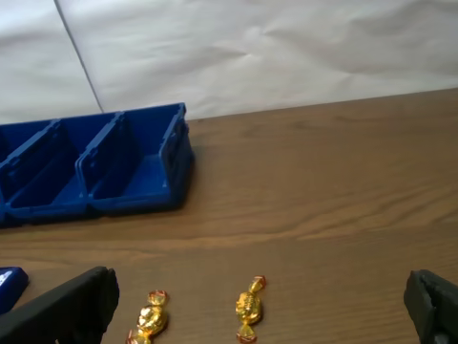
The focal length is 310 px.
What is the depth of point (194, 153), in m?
0.499
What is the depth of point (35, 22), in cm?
49.2
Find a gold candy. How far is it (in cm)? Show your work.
Location: (248, 309)
Endpoints: (236, 308), (262, 311)
Size in pixels = sqrt((262 - 236)**2 + (311 - 308)**2) = 26 px
Physical size ~ 2.2 cm
Depth = focal length * physical size / size in pixels = 310 * 2.2 / 26 = 26.2 cm
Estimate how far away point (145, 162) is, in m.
0.482
